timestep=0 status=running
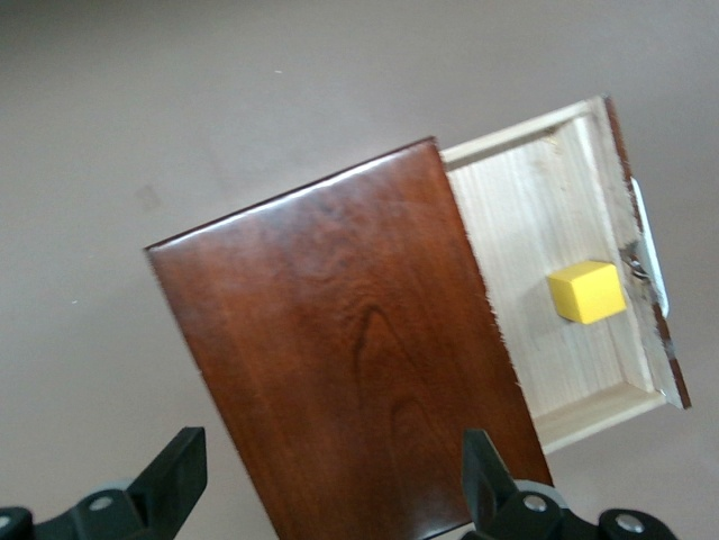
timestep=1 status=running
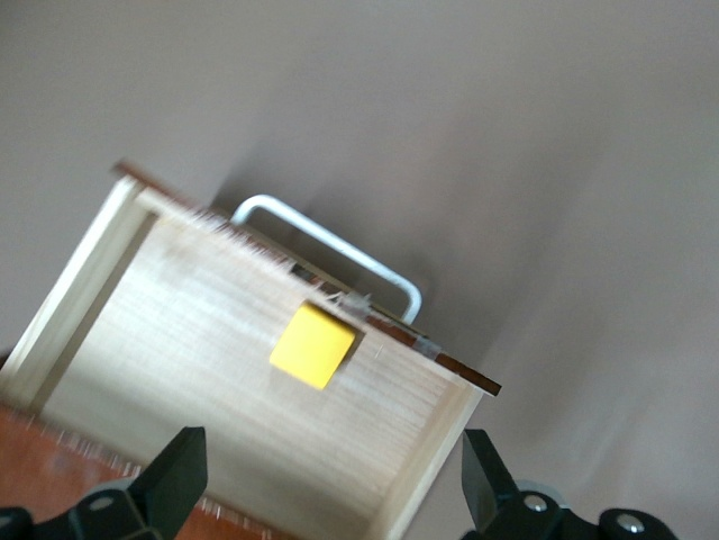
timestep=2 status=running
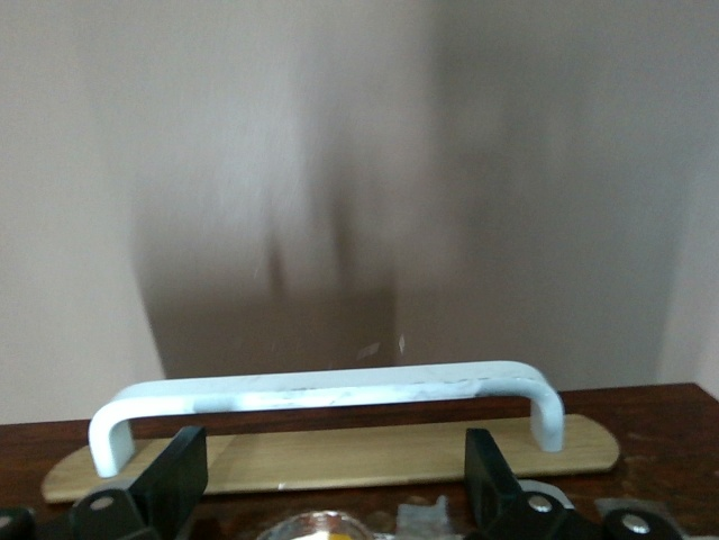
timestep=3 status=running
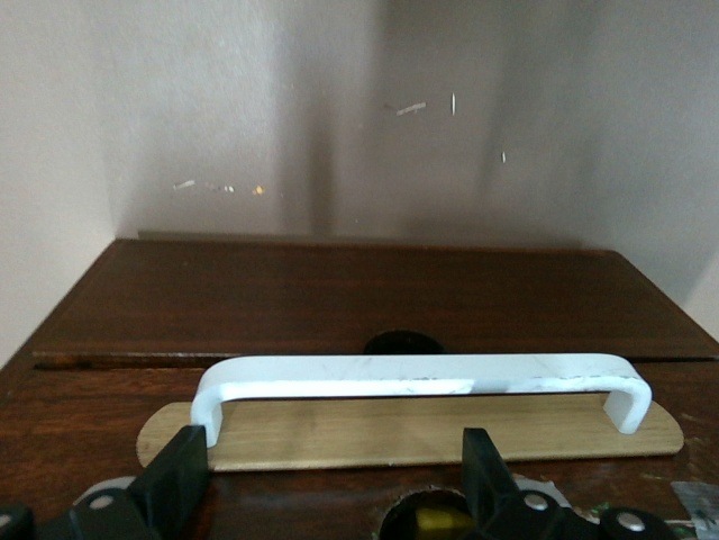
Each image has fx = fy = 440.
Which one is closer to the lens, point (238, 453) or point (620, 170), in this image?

point (238, 453)

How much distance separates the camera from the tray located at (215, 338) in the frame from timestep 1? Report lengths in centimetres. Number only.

37.8

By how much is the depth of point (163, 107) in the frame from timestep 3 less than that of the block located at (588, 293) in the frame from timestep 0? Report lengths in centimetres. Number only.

19.7

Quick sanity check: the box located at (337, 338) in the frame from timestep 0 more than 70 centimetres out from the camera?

Nope.

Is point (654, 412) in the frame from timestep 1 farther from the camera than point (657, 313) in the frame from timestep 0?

Yep.

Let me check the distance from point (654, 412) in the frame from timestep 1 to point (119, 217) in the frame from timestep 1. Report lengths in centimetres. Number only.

62.5

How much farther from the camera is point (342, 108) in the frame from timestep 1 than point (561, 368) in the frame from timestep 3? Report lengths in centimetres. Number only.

32.9

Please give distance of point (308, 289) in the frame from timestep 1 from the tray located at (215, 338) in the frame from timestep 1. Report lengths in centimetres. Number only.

10.3

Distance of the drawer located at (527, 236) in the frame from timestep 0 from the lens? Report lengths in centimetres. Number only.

46.7

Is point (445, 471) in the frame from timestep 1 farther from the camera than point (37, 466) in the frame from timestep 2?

Yep.

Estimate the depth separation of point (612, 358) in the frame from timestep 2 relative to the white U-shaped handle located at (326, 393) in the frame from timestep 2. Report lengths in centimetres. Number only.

16.8

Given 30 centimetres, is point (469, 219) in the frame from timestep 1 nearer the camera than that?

Nope.

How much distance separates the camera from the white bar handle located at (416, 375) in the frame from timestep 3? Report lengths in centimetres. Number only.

14.6

